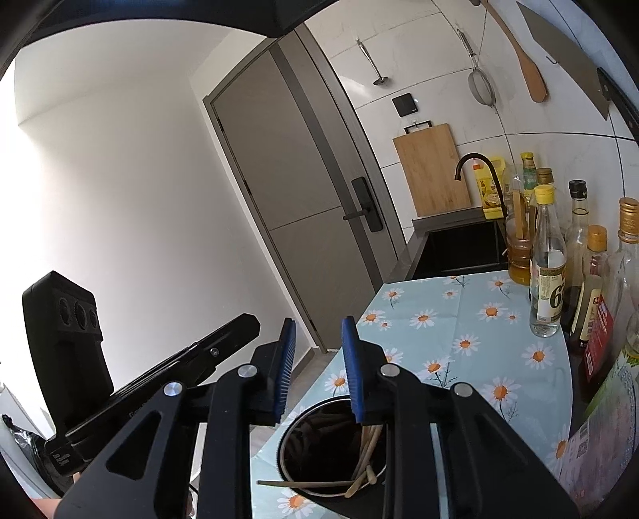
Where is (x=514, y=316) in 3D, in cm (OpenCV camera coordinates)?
(37.9, 10.0, 34.9)

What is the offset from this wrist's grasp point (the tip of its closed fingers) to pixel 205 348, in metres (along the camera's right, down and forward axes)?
(-0.067, 0.013, 0.000)

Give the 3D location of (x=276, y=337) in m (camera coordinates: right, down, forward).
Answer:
(-0.287, 0.514, 1.667)

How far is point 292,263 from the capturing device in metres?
1.635

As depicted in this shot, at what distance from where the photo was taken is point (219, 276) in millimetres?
1413

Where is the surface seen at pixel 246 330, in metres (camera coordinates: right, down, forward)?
(-0.048, 0.044, 0.157)

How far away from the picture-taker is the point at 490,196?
75.1cm

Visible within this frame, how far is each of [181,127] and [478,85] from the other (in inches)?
64.73

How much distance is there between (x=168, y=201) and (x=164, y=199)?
27 millimetres

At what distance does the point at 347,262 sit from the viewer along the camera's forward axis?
4.593ft

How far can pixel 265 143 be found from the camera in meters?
1.288

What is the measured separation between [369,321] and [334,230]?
83.6 centimetres

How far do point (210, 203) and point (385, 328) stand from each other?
4.342 feet

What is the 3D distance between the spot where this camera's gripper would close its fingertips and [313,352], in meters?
1.942

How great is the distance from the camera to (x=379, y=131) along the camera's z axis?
0.932 metres

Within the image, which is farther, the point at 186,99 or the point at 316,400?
the point at 186,99

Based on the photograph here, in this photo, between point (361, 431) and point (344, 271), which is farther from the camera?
point (344, 271)

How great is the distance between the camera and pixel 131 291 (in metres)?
0.986

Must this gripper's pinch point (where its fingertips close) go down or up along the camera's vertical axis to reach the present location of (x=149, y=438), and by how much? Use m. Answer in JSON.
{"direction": "down", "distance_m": 0.019}

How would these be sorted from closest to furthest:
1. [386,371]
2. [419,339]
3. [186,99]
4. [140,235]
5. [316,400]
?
1. [386,371]
2. [316,400]
3. [419,339]
4. [140,235]
5. [186,99]

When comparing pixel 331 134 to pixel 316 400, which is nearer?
pixel 316 400

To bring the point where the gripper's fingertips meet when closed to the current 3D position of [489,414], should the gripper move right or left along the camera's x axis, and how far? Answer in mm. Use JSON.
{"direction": "right", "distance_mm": 53}

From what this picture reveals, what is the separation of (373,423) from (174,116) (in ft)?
5.969

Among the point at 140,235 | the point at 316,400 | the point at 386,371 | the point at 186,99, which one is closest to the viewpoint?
the point at 386,371

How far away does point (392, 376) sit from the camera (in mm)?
75

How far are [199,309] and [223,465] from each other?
1415 millimetres

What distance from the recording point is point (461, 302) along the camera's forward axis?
18.71 inches
